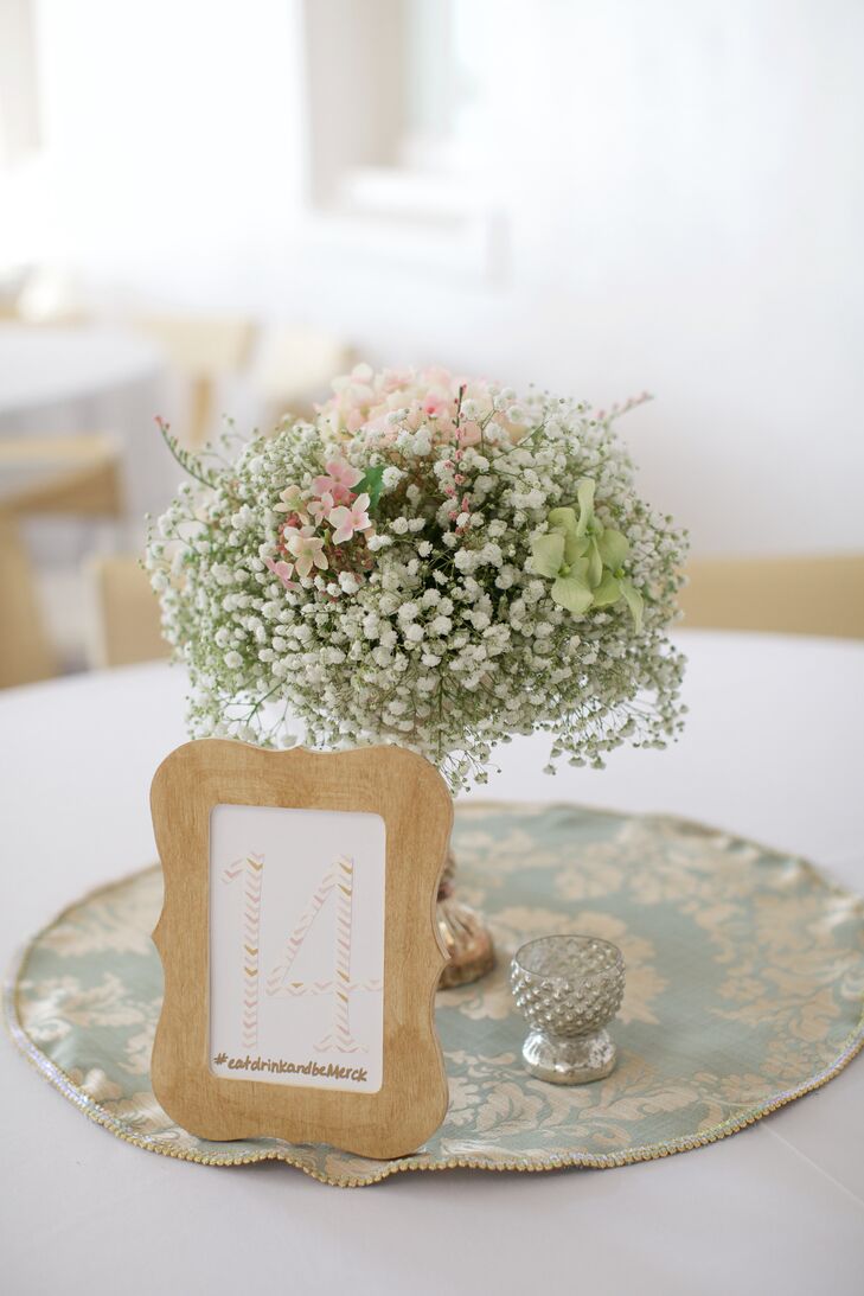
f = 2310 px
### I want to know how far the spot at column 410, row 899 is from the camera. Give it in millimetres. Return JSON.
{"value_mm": 1207}

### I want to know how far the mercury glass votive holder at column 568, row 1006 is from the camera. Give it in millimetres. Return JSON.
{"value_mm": 1274}

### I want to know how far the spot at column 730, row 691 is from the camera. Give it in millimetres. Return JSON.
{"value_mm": 1892}

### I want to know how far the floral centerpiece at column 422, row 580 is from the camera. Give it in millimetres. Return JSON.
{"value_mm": 1277}

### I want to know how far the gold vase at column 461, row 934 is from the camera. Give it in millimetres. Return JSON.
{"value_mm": 1425}

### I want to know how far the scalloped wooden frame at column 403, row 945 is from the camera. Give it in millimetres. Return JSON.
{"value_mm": 1207}

